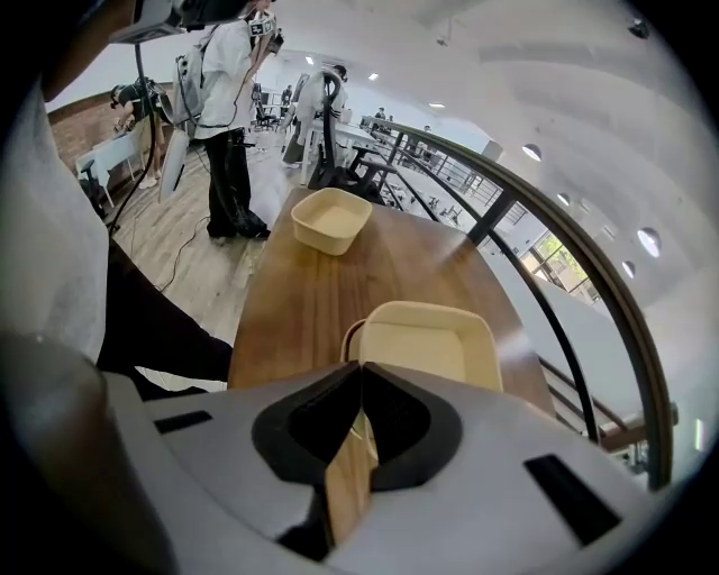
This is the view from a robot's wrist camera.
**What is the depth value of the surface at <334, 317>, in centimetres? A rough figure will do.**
It's about 22 cm away.

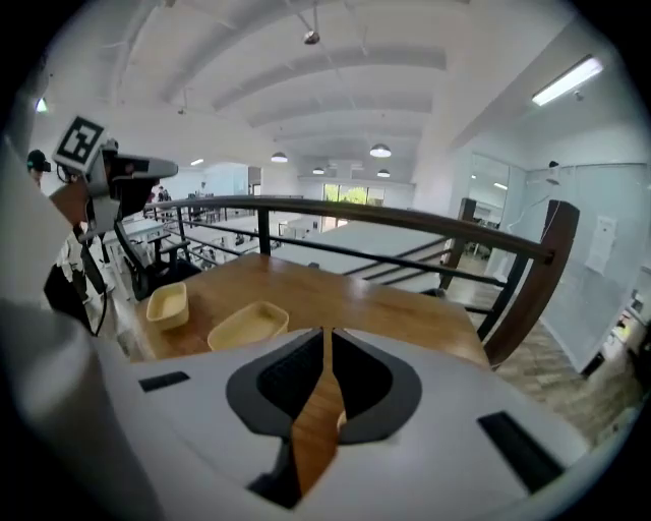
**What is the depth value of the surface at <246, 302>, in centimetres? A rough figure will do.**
It's about 42 cm away.

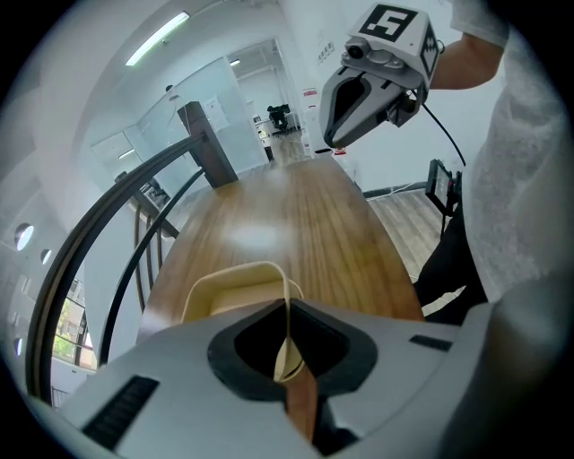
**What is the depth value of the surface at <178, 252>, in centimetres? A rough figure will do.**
It's about 36 cm away.

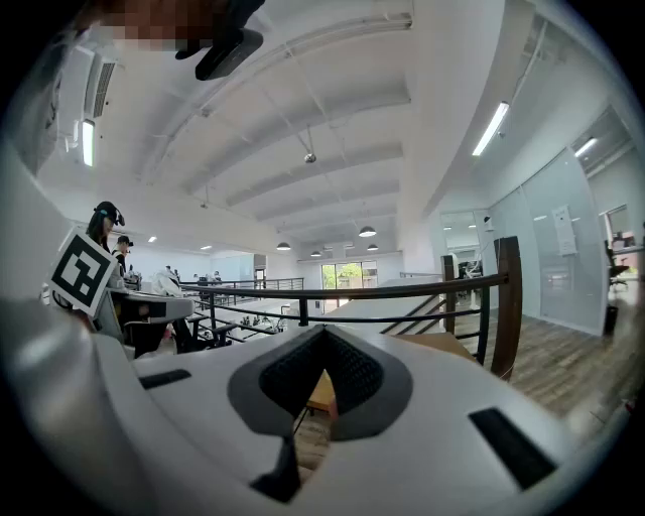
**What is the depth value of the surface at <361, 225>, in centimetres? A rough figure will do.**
It's about 676 cm away.

